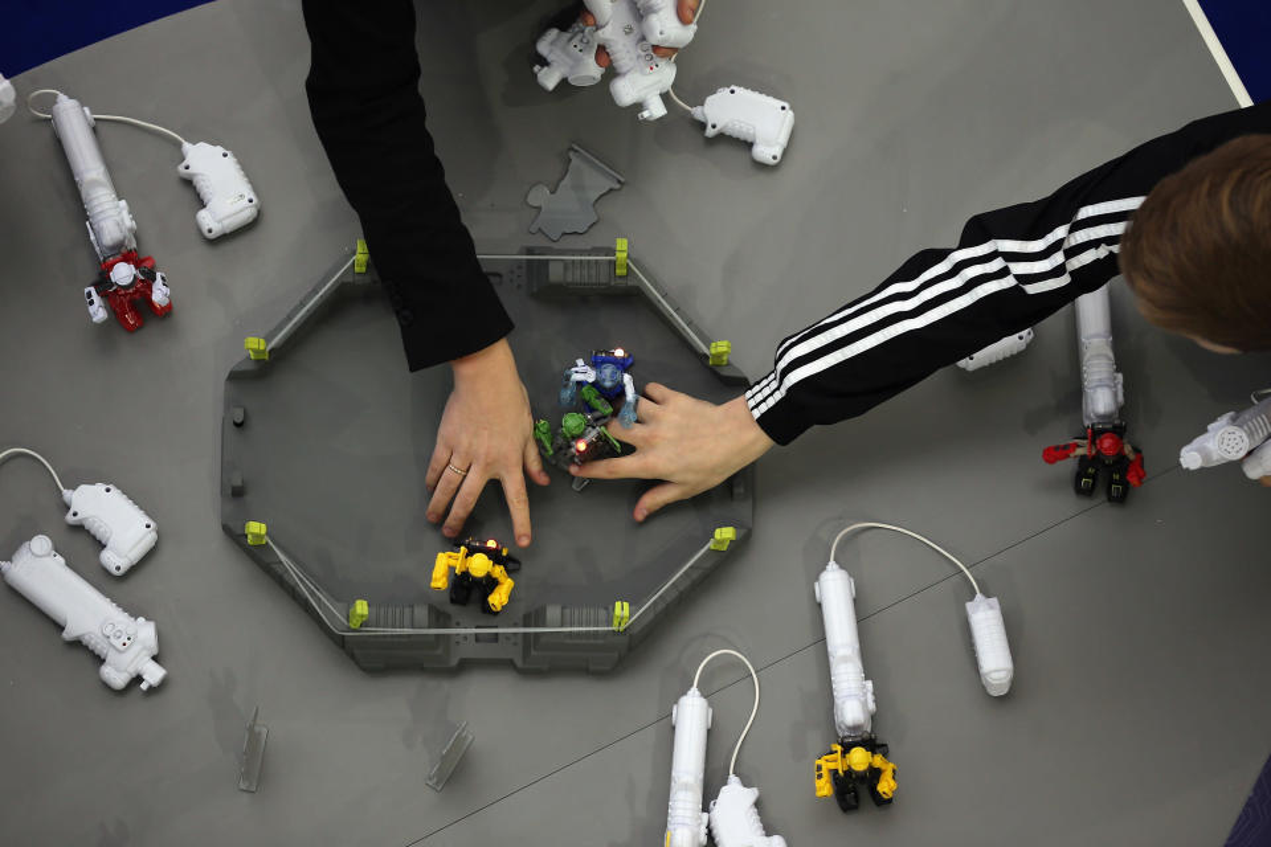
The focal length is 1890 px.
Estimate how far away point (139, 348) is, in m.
1.86
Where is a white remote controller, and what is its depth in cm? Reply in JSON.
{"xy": [844, 653], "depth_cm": 173.4}
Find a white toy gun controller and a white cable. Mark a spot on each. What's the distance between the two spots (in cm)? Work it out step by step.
White toy gun controller: at (93, 180), depth: about 186.1 cm
White cable: at (105, 117), depth: about 190.4 cm
Difference across the image: about 7.0 cm
Depth difference = 190.4 - 186.1 = 4.3 cm
Straight-line distance = sqrt(difference across the image^2 + depth difference^2) = sqrt(7.0^2 + 4.3^2) = 8.2 cm
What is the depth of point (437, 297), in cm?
169.9
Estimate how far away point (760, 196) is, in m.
1.92
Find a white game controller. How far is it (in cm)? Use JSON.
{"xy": [748, 121], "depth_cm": 191.4}
